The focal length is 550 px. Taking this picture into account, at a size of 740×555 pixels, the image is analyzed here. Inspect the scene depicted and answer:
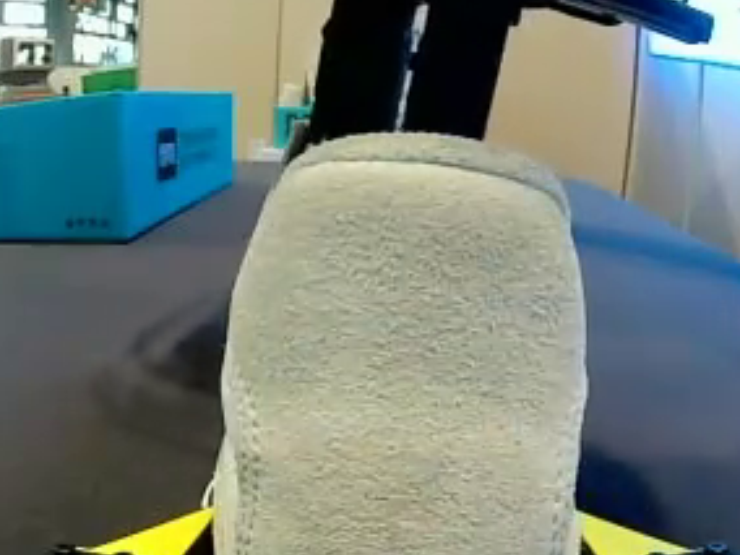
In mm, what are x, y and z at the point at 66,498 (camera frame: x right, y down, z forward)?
(-109, 76, 163)

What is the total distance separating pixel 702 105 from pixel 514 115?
2.612 feet

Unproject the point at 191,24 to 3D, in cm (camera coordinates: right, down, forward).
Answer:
(-88.8, -125.4, 242.7)

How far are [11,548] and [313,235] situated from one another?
15.0 centimetres

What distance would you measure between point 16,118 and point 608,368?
543mm

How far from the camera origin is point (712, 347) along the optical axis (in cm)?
30.3

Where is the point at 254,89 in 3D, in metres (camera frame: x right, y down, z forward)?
(-0.549, -0.885, 2.456)

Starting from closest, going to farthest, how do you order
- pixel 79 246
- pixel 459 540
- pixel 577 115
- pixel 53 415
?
1. pixel 459 540
2. pixel 53 415
3. pixel 79 246
4. pixel 577 115

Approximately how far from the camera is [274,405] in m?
0.081

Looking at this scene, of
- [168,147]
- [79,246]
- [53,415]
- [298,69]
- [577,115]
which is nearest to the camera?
[53,415]

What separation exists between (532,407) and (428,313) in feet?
0.070

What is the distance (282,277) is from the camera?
8.6 cm

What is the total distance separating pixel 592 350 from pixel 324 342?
0.256 m

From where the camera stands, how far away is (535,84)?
208.4 centimetres

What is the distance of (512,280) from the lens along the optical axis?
0.083m

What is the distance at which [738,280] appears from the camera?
453 millimetres

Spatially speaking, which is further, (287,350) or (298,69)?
(298,69)

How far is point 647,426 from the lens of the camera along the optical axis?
8.70 inches

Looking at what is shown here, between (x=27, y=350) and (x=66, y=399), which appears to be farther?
(x=27, y=350)

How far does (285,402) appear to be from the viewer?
0.265ft

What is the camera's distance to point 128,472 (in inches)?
7.15

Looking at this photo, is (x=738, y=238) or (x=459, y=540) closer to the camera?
(x=459, y=540)

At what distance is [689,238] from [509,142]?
1656 mm
